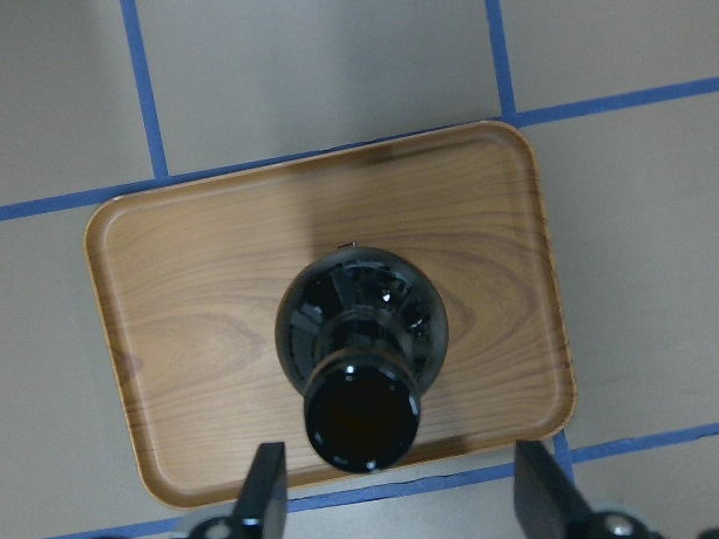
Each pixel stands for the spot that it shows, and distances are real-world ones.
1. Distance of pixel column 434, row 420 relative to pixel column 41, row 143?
Just about 33.8 cm.
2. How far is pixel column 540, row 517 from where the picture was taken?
Close to 13.3 cm.
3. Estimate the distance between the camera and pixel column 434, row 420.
38.9 cm or so.
